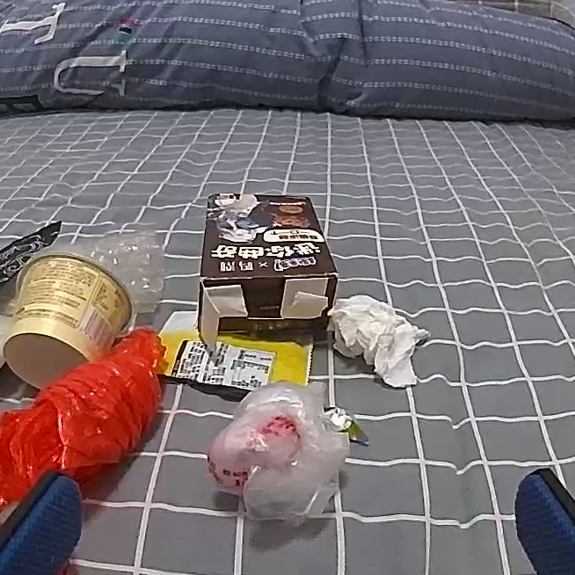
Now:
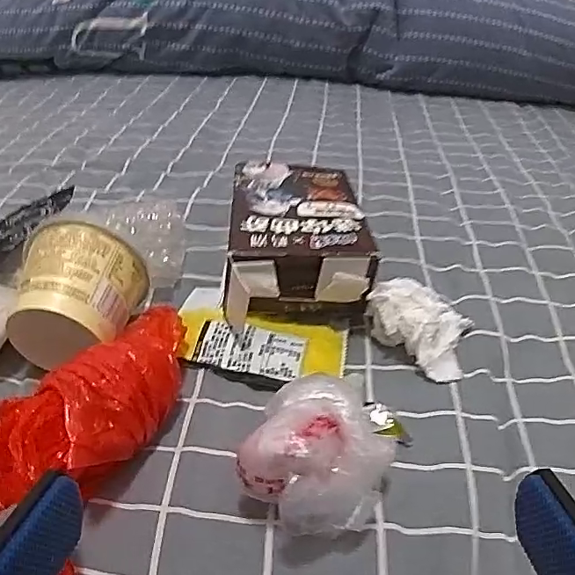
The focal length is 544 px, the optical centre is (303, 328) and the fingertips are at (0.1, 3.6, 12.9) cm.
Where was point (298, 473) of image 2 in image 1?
[259, 465]
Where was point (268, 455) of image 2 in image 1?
[233, 451]
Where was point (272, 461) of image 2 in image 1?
[236, 456]
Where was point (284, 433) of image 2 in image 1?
[246, 430]
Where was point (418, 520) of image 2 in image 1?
[374, 510]
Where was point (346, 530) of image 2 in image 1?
[306, 517]
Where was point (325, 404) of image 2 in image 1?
[283, 406]
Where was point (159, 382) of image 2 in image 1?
[141, 395]
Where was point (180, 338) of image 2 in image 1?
[160, 357]
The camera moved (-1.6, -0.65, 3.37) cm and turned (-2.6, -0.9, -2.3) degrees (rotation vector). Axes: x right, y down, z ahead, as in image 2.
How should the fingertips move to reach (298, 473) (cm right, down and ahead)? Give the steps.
Same point in image 1: (259, 465)
Lens distortion: small
Corrected for the turn = (259, 465) rotated by (2.6, 0.9, 2.3) degrees = (263, 437)
Parallax in y = 437 - 473 = -36 px
Pixels from centre = 437 - 328 = 109 px
Depth = (focal length * move down - pixels from centre * move ahead) / parallax = (544 * (-0.65) - 109 * 3.37) / (-36) = (-353.6 - 367.33) / (-36) = -720.93 / (-36) = 20.0 cm
Right of the camera: about -0.2 cm
Down from the camera: about 5.5 cm
Offset = (right, down, depth) - fingertips = (-0.2, 5.5, 20.0) - (0.1, 3.6, 12.9) = (-0.3, 1.9, 7.1) cm
Would the fingertips close on that exact spot? no
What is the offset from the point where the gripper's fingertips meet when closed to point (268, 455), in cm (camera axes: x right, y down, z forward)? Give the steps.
Same point in image 1: (233, 451)
Lens distortion: small
Corrected for the turn = (233, 451) rotated by (2.6, 0.9, 2.3) degrees = (238, 422)
Parallax in y = 422 - 455 = -33 px
Pixels from centre = 422 - 328 = 94 px
Depth = (focal length * move down - pixels from centre * move ahead) / parallax = (544 * (-0.65) - 94 * 3.37) / (-33) = (-353.6 - 316.78) / (-33) = -670.38 / (-33) = 20.3 cm
Right of the camera = (x - centre x) * depth / focal length = (268 - 303) * 20.3 / 544 = -1.3 cm
Down from the camera = (y - centre y) * depth / focal length = (455 - 328) * 20.3 / 544 = 4.7 cm
Offset = (right, down, depth) - fingertips = (-1.3, 4.7, 20.3) - (0.1, 3.6, 12.9) = (-1.4, 1.1, 7.4) cm
Would the fingertips close on that exact spot? no
